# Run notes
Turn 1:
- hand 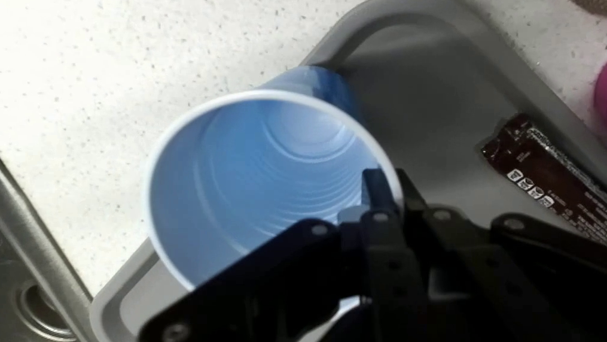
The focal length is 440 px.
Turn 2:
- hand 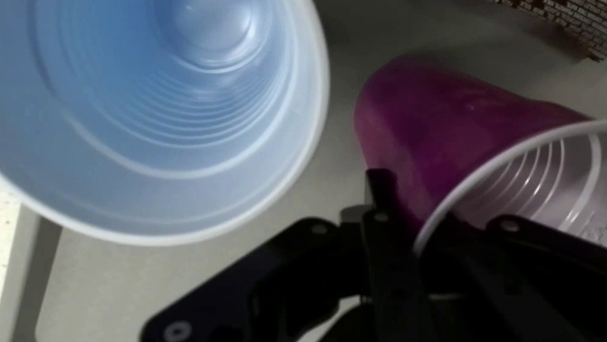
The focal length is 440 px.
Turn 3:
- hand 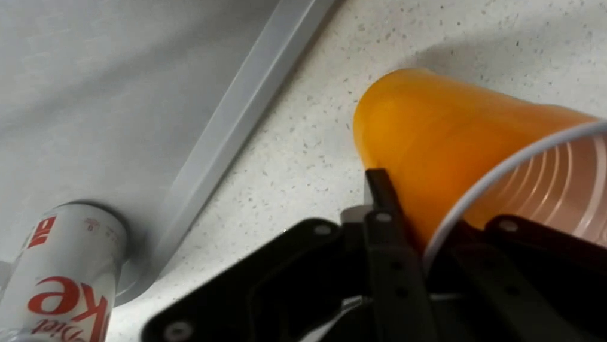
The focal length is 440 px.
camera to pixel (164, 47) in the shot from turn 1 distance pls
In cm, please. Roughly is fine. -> 28 cm.
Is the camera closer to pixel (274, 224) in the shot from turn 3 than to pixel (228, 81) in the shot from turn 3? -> No.
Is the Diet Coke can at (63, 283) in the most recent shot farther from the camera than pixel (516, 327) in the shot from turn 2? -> Yes.
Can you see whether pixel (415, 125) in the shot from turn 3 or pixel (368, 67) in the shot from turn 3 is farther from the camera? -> Pixel (368, 67) in the shot from turn 3.
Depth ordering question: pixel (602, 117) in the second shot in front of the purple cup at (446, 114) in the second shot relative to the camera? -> No.
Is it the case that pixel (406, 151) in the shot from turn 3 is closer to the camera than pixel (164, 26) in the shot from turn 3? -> Yes.
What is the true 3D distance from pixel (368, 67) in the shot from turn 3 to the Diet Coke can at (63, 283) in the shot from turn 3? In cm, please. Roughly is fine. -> 20 cm.
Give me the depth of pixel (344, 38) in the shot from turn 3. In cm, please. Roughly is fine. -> 24 cm.
